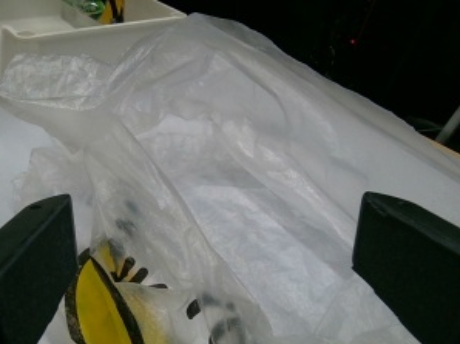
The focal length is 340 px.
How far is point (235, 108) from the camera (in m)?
0.26
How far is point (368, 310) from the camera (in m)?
0.20
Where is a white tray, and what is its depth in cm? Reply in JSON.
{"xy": [68, 33], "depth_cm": 30.7}
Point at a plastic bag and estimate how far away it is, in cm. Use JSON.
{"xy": [229, 151], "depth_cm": 27.1}
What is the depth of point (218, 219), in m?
0.27
